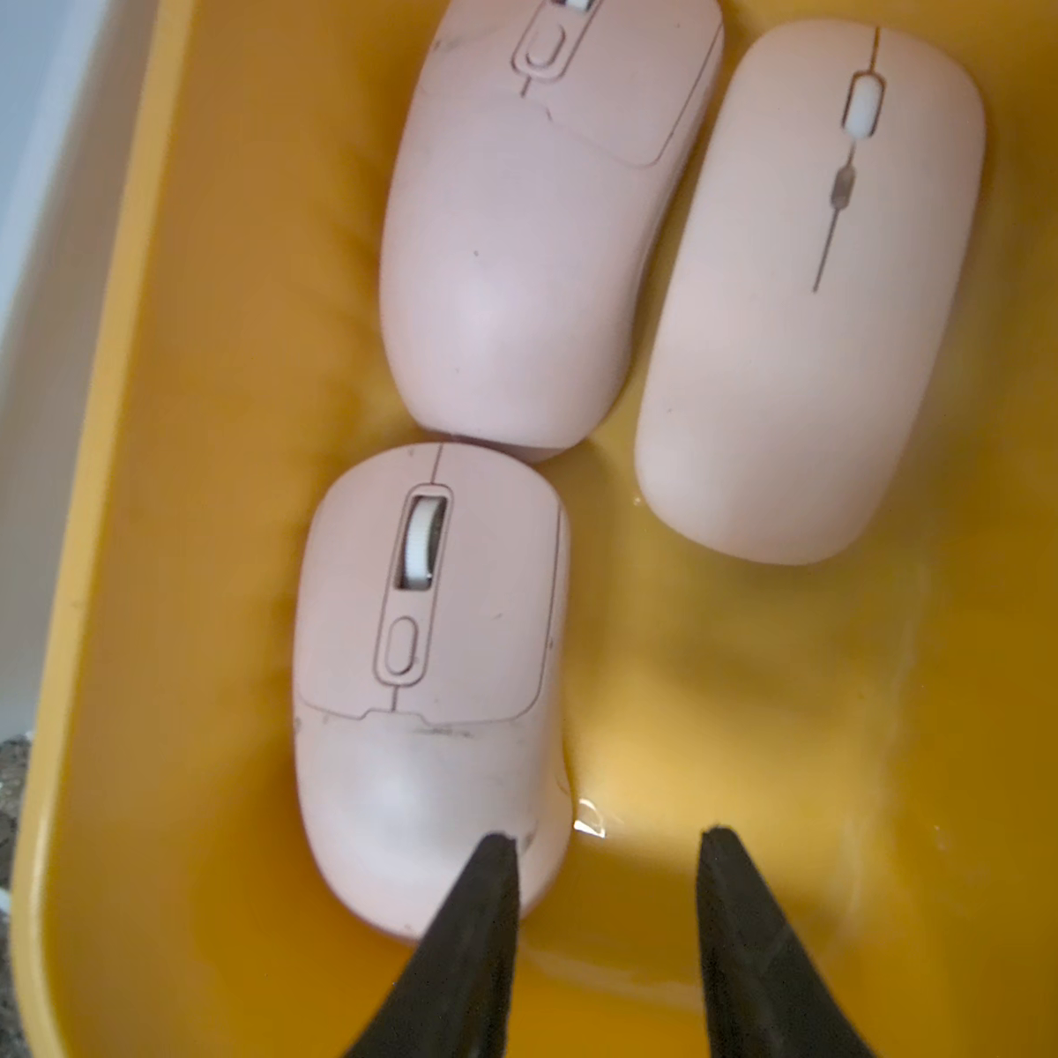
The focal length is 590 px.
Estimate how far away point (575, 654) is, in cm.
14.8
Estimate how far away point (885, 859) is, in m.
0.140
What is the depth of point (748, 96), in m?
0.121
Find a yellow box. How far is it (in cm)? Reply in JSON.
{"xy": [942, 711], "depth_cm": 13.1}
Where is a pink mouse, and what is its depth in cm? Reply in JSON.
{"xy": [436, 548], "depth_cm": 11.9}
